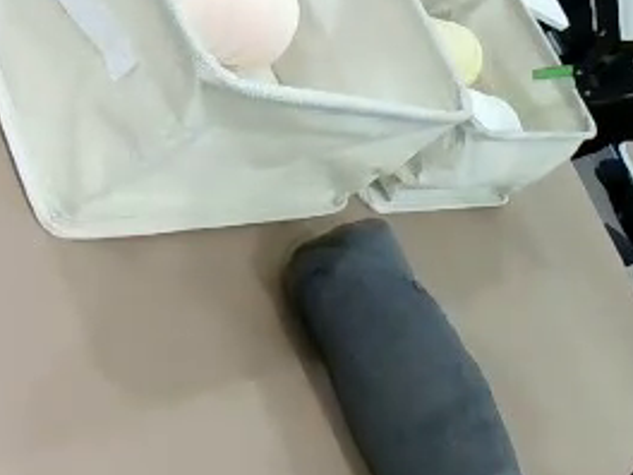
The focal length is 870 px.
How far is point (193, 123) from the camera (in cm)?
38.5
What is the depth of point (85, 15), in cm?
39.5
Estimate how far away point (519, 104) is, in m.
0.89
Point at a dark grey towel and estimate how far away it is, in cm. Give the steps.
Position in the image: (408, 385)
Opposite edges: (347, 412), (468, 356)
Size in pixels = √((468 − 347)² + (412 − 356)²) = 133 px
Physical size ≈ 8.2 cm
Distance from the camera = focal length × physical size ÷ size in pixels = 870 × 8.2 ÷ 133 = 53.6 cm
